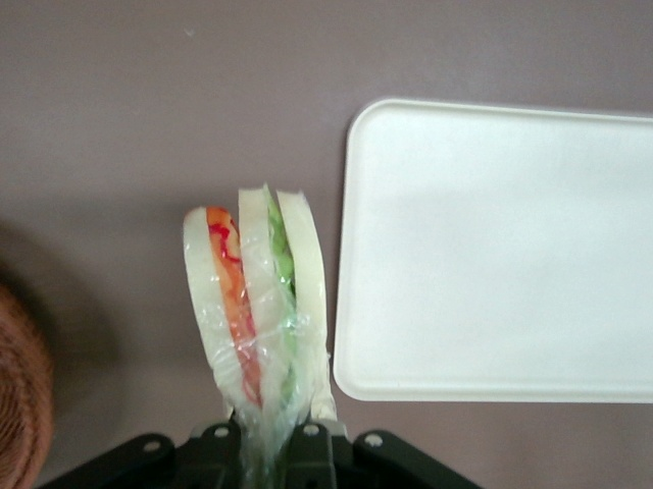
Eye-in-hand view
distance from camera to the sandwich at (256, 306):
13 centimeters
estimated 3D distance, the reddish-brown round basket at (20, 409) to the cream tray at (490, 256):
40 centimeters
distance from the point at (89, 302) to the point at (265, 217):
28 centimeters
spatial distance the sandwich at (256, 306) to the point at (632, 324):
41 centimeters
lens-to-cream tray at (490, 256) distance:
35 centimeters
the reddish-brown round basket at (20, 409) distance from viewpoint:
30 centimeters
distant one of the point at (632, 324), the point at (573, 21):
the point at (632, 324)
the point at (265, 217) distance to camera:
13 centimeters
